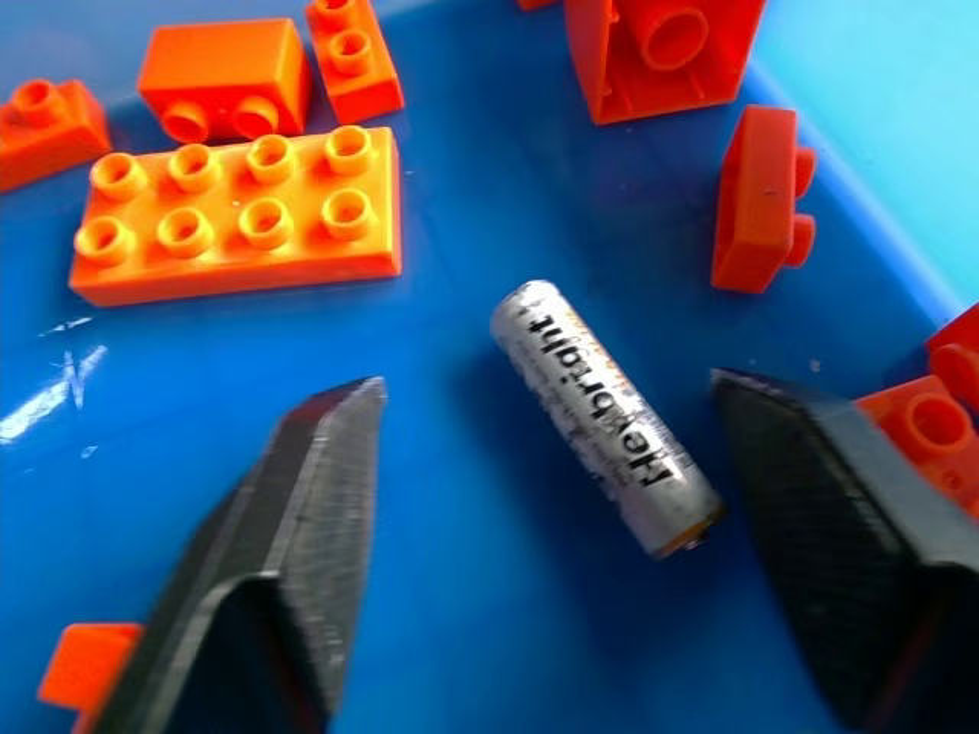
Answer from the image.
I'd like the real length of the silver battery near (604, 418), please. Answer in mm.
Looks like 48 millimetres.
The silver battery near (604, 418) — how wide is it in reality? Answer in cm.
roughly 1.3 centimetres
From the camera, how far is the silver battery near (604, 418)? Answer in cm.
Somewhere near 9.3 centimetres.
